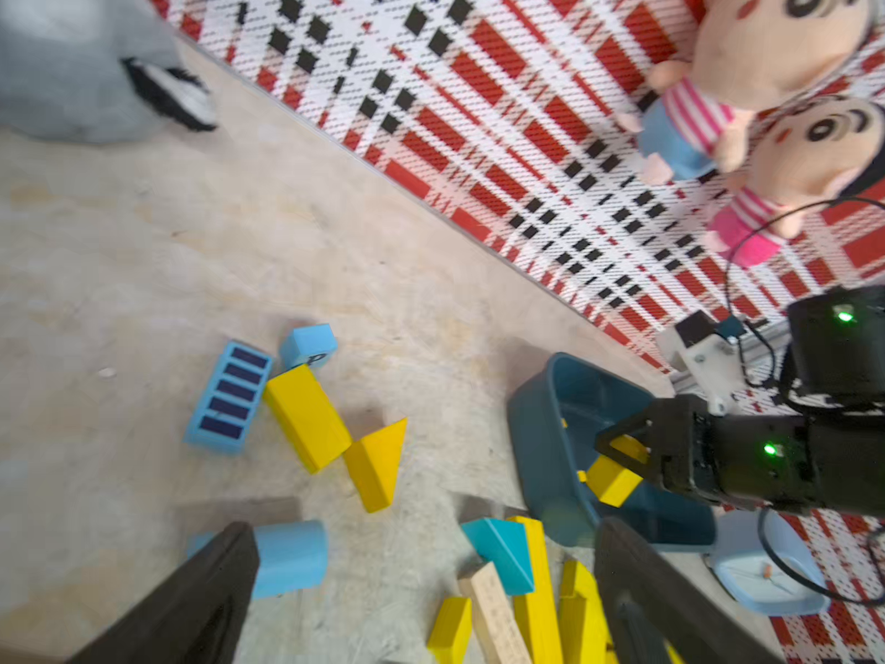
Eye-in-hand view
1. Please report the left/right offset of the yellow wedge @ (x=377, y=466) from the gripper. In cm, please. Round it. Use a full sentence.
The lateral offset of the yellow wedge @ (x=377, y=466) from the gripper fingertips is 3 centimetres to the left.
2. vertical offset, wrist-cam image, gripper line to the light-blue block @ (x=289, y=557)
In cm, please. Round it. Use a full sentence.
Seen from the wrist camera, the light-blue block @ (x=289, y=557) sits off the gripper axis vertically, at 9 centimetres down.
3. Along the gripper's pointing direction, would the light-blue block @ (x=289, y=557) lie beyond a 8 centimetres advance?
No.
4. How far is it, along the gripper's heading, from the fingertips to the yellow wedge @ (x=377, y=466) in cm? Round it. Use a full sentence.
The fingertips would draw even with the yellow wedge @ (x=377, y=466) after a forward move of 11 centimetres.
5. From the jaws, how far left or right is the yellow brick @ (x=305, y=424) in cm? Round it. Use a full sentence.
Lining my fingers up with the yellow brick @ (x=305, y=424) takes a sideways move of 7 centimetres to the left.
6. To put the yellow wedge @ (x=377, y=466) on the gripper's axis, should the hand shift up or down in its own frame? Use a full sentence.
For pointing at the yellow wedge @ (x=377, y=466), the required vertical shift in the gripper's own frame is down.
